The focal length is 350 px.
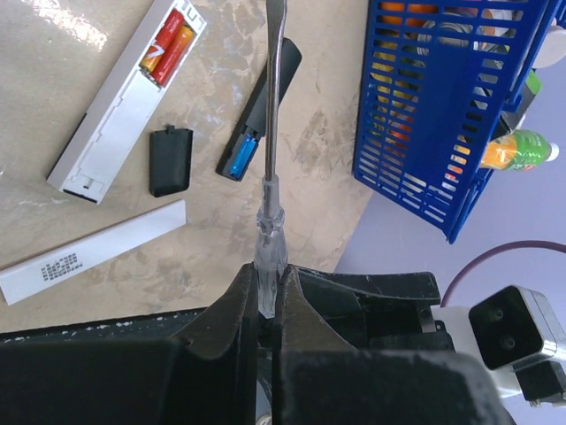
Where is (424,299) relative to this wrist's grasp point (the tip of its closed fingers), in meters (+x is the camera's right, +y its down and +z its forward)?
(0.094, 0.029, 0.069)

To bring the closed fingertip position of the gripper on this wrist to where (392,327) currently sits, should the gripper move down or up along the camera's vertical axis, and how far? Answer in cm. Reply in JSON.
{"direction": "down", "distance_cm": 5.0}

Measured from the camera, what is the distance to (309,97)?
1.409ft

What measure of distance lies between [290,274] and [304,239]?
1.552 ft

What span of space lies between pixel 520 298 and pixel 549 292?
58.4 cm

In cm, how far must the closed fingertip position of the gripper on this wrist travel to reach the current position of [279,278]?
2.1

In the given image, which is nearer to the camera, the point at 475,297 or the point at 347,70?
the point at 347,70

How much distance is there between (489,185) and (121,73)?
0.73m

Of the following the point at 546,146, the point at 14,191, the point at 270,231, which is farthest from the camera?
the point at 546,146

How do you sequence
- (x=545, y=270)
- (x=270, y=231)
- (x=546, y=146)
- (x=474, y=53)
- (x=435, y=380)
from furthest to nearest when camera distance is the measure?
1. (x=545, y=270)
2. (x=546, y=146)
3. (x=474, y=53)
4. (x=270, y=231)
5. (x=435, y=380)

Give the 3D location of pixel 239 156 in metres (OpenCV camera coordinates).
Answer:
(-0.050, -0.060, 0.350)

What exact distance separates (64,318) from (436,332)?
28.3 cm

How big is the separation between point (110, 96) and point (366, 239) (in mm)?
691

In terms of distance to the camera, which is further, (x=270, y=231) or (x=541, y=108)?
(x=541, y=108)

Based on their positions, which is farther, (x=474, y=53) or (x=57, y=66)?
(x=474, y=53)

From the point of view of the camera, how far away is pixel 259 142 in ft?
1.27

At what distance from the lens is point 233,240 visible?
1.399 feet

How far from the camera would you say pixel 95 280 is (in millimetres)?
287

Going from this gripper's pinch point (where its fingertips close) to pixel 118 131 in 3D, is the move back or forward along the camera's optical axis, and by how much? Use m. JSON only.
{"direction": "forward", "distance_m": 0.076}

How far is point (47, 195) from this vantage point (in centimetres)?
22.7

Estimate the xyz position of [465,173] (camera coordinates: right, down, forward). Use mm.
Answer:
(244, -57, 472)

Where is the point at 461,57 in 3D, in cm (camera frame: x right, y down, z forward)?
(20.3, -18.5, 40.1)

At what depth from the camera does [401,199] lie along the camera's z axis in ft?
1.94

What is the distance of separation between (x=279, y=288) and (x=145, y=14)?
0.21 meters

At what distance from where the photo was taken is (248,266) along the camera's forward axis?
0.460 feet

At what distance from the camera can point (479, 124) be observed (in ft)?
1.38

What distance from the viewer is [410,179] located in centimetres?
55.1
